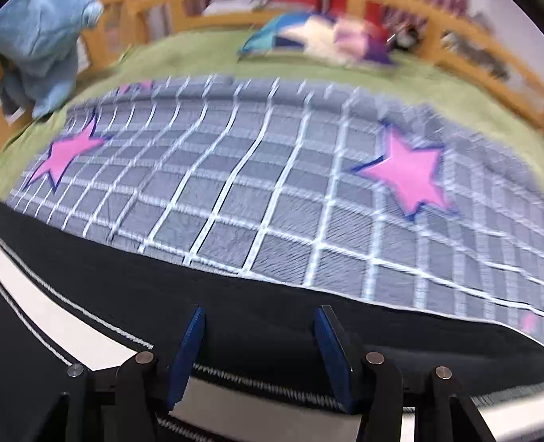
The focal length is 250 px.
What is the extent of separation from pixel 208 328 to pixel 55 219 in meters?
0.23

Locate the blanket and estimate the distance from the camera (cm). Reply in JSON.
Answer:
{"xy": [255, 184], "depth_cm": 21.5}

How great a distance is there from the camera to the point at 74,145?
0.29 m

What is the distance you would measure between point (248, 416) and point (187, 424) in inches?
1.38

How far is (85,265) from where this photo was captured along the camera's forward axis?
0.16 metres

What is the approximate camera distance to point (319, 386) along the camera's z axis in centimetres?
10.8

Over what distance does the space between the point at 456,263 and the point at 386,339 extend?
0.11 metres

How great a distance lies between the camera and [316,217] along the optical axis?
19.3cm

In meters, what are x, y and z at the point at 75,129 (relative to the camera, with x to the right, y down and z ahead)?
(-0.360, -0.185, 0.327)

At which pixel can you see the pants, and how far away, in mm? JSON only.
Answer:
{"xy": [68, 278], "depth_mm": 146}

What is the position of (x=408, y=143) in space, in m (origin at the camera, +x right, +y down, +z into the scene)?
(0.153, -0.091, 0.237)

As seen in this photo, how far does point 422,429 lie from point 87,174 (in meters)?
0.36

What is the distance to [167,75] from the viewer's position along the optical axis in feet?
1.52

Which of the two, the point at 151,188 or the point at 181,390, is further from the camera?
the point at 151,188

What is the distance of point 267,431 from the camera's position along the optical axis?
93 millimetres

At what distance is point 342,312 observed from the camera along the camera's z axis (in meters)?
0.14

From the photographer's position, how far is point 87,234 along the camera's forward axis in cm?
18.3

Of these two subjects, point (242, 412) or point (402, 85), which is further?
point (402, 85)

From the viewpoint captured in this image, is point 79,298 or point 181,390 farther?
point 79,298
